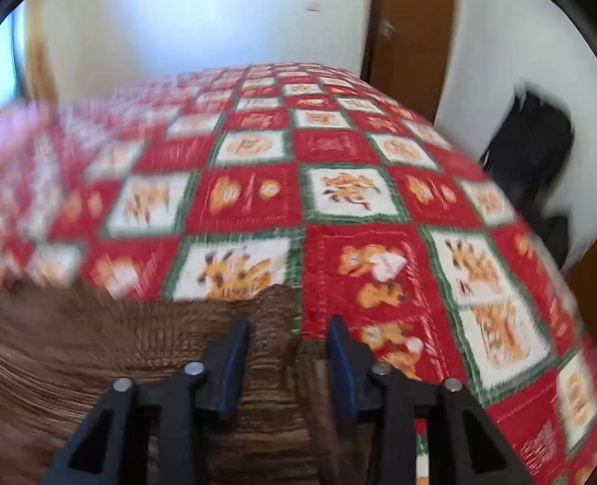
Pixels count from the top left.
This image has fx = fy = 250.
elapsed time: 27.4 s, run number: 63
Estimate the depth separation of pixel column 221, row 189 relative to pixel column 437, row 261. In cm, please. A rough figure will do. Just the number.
5

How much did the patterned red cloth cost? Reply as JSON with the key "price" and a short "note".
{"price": null, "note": "The photo doesn't show what the cloth cost, so I can't tell."}

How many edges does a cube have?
A cube has 12 edges.

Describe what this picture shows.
Two dark gripper fingers are at a piece of brown fabric lying on a surface covered with a red, white and green patterned cloth, in a room with pale walls.

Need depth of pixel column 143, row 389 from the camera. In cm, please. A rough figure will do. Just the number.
6

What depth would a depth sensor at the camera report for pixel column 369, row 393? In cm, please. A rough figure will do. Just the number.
6

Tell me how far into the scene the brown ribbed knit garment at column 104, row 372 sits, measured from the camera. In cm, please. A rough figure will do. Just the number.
10

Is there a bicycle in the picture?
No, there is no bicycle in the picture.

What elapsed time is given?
The elapsed time given is 27.4 s.

